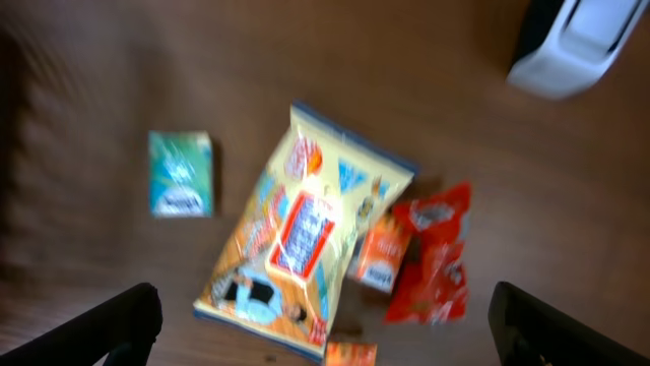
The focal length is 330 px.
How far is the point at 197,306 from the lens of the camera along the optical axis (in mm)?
314

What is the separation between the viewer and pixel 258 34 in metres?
0.34

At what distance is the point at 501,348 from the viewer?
0.09 meters

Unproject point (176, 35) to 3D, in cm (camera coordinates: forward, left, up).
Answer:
(31.8, 14.5, 14.4)

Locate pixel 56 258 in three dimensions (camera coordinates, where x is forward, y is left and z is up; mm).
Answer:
(300, 247, -69)

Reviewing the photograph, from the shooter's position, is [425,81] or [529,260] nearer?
[425,81]

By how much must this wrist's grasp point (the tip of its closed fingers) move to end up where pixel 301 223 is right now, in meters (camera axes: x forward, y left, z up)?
(0.215, 0.021, -0.003)

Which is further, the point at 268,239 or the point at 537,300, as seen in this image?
the point at 268,239

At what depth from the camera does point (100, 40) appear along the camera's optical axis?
30.3 cm

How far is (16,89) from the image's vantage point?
0.29m

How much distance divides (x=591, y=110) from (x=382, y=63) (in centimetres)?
29.8

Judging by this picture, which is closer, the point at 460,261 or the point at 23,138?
the point at 23,138

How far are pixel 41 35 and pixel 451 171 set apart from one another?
431mm

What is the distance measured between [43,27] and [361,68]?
300 millimetres

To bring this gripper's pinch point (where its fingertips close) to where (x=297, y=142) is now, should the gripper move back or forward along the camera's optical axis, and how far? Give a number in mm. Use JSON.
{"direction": "forward", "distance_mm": 217}

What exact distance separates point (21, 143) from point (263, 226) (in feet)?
0.74

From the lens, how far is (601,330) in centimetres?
44.4

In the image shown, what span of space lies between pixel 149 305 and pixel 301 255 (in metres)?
0.23

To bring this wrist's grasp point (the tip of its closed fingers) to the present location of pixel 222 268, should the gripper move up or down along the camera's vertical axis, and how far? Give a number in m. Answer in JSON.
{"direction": "down", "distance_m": 0.048}

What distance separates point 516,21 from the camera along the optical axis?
40.2 cm

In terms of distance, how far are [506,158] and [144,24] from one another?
1.389ft

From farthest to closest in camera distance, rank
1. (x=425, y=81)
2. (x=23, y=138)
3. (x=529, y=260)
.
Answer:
(x=529, y=260), (x=425, y=81), (x=23, y=138)

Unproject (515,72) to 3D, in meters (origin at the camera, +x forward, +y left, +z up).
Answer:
(0.386, -0.225, 0.131)

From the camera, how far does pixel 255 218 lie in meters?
0.32

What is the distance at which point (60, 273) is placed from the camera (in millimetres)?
301

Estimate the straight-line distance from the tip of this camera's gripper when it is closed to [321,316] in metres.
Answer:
0.25

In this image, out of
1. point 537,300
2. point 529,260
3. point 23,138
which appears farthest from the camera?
point 529,260
